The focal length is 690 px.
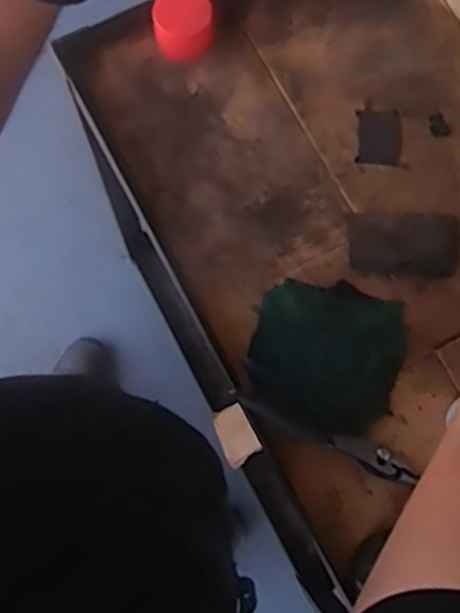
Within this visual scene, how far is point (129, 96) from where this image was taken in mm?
776

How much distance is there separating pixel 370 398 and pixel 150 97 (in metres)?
0.41

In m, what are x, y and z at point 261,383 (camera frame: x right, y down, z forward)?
(0.031, 0.075, 0.686)

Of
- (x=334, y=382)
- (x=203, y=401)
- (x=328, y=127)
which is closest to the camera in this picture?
(x=334, y=382)

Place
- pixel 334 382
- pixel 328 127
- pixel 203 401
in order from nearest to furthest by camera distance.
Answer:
pixel 334 382 → pixel 328 127 → pixel 203 401

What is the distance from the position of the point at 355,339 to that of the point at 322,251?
10.0cm

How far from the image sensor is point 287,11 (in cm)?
80.0

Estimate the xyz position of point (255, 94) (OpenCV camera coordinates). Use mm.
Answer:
(29, -241, 784)

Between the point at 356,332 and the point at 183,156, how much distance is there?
268mm

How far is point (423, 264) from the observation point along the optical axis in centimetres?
75.2

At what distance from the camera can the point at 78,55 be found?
772 millimetres

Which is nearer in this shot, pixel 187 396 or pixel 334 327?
pixel 334 327

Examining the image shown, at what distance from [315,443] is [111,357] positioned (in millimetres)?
933

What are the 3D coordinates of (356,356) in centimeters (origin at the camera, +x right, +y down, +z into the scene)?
(12.6, 4.9, 71.0)

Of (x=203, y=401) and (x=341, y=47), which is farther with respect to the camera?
(x=203, y=401)

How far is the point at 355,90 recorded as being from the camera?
0.78m

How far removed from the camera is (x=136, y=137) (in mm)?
768

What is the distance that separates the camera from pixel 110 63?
782mm

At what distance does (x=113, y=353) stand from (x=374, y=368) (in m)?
0.94

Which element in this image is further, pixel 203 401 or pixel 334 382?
pixel 203 401

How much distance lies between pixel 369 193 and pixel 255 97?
168 millimetres

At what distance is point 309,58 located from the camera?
79.2cm

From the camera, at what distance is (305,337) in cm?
71.3
